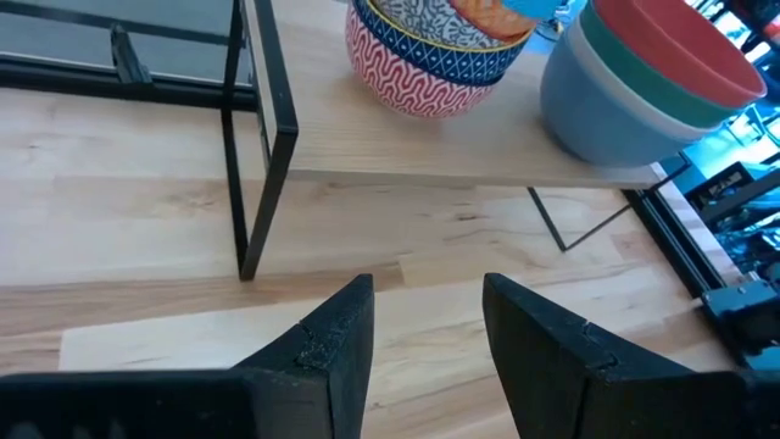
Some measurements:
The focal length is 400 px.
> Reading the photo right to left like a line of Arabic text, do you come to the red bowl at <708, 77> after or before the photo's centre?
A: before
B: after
A
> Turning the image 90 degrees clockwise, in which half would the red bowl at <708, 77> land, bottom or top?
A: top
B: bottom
B
